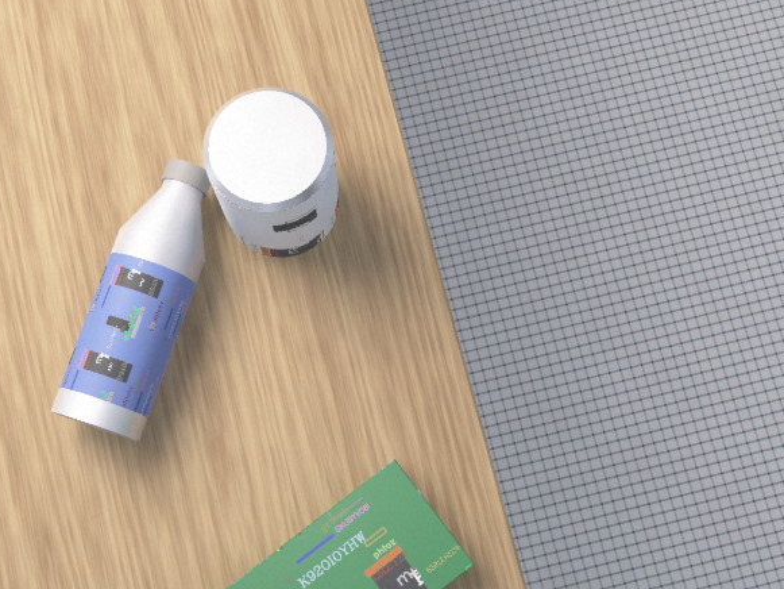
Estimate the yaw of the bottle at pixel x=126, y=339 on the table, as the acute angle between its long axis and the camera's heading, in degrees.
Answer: 13
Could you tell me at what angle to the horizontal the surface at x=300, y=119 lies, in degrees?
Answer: 0
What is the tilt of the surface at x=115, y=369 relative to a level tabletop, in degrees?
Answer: 13
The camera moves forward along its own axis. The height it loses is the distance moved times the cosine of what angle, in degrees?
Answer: 13
